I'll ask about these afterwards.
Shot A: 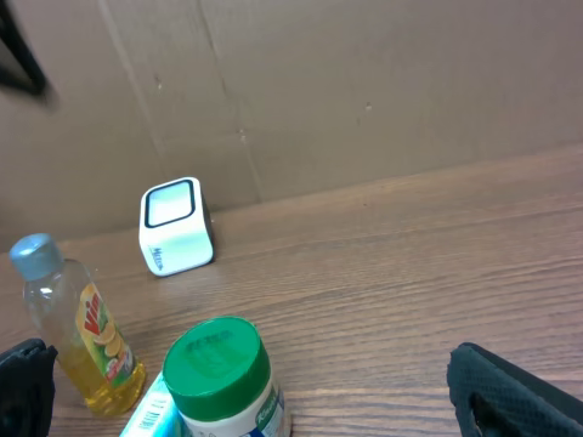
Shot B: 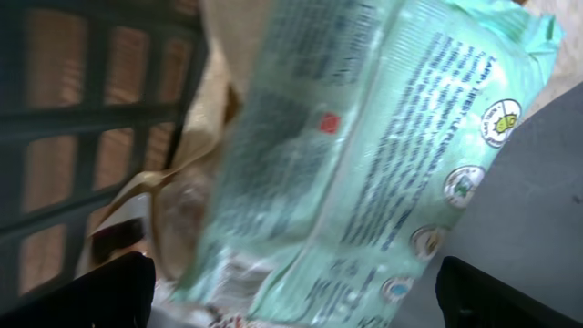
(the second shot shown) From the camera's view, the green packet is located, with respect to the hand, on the right.
